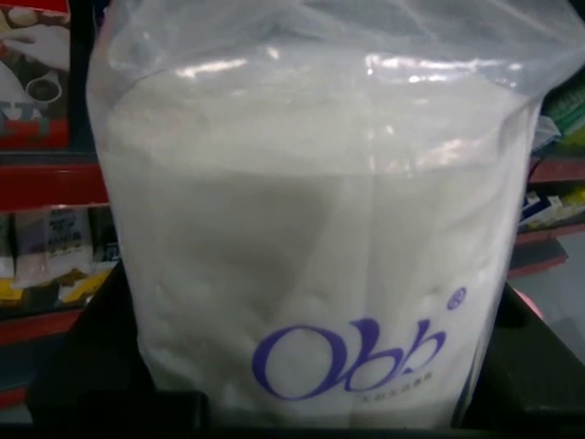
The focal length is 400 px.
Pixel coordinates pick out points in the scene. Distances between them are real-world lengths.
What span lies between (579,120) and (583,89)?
0.068 m

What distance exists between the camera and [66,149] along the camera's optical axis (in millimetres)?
292

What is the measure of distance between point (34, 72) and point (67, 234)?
0.416 m

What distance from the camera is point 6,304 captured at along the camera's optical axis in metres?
0.584

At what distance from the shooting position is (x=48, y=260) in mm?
576

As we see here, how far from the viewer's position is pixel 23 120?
262 mm

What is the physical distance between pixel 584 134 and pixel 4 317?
1102mm

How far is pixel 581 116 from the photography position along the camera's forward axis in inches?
30.65

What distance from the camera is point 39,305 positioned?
602 mm

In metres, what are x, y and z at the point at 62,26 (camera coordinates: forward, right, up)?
(0.217, -0.130, 0.109)

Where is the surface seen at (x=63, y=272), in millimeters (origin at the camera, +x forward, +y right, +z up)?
(585, -349, -81)

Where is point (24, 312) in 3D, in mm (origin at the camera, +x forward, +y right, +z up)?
(595, -419, -146)

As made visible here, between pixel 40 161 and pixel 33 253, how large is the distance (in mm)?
382

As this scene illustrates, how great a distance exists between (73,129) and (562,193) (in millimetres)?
1343

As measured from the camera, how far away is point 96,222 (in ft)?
1.994

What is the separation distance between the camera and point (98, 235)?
60.3 cm

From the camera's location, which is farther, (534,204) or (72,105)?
(534,204)

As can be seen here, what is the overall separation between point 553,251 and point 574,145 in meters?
1.403

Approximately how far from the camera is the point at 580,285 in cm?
225.1
